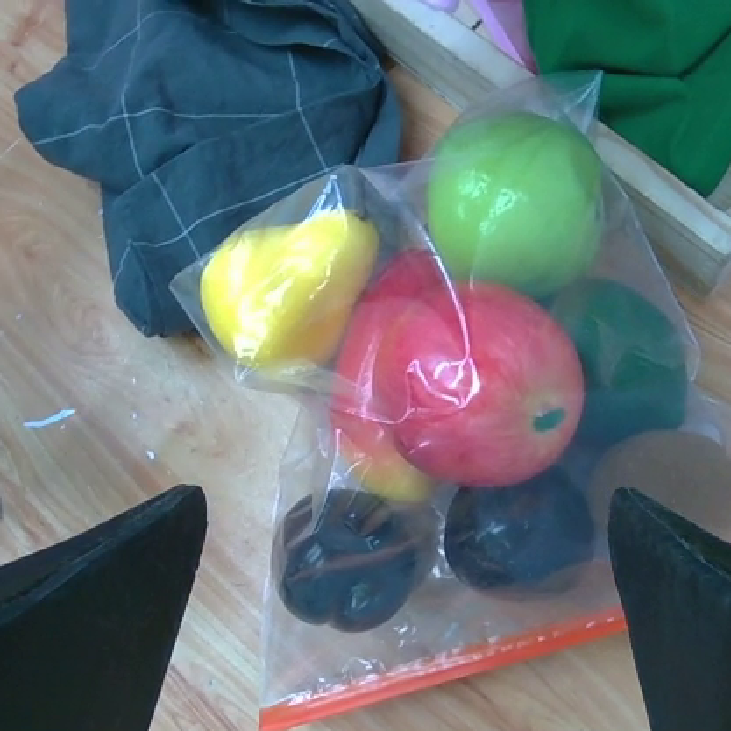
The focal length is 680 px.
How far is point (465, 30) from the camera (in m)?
0.343
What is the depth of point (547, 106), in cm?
31.8
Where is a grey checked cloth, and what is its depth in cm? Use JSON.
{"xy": [202, 109], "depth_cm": 38.5}
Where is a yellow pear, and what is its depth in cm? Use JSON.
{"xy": [281, 288], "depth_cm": 28.8}
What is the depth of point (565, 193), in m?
0.262
